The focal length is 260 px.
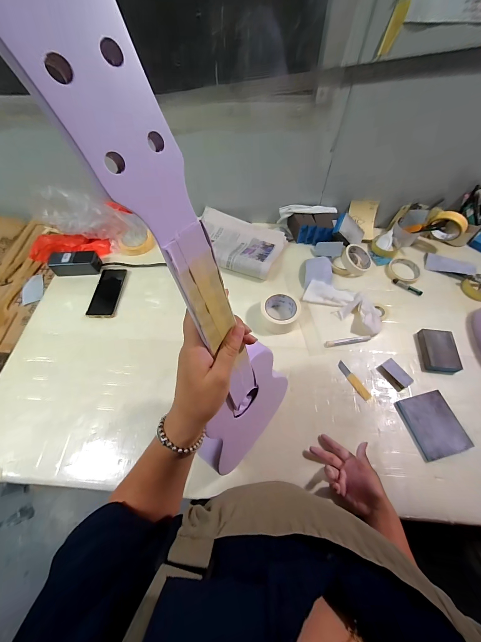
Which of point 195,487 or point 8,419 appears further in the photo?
point 8,419

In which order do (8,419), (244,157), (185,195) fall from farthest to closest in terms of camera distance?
1. (244,157)
2. (8,419)
3. (185,195)

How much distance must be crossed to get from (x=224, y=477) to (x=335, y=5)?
91.2cm

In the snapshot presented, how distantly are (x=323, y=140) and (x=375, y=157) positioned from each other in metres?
0.189

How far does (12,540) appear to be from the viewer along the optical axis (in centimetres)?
108.1

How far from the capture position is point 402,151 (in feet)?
2.390

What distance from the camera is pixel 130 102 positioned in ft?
0.465

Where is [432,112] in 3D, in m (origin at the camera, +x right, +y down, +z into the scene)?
(0.474, -0.515, 0.651)

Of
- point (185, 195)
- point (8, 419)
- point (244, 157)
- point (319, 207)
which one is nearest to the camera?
point (185, 195)

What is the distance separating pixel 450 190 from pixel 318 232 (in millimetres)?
384

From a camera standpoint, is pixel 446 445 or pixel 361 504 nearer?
pixel 361 504

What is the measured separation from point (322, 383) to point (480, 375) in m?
0.358

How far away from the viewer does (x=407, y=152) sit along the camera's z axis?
727 millimetres

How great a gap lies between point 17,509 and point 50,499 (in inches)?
5.33

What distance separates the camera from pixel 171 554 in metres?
0.192

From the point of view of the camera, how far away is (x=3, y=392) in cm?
60.0

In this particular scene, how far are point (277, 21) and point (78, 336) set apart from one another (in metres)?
0.827

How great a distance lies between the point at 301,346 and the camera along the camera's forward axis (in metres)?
0.662

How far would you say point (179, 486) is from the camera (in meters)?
0.325

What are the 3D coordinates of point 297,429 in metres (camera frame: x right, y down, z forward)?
(0.121, 0.229, 0.558)

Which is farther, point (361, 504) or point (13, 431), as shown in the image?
point (13, 431)

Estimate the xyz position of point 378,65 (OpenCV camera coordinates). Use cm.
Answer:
(28.8, -53.2, 54.9)

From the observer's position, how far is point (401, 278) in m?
0.744
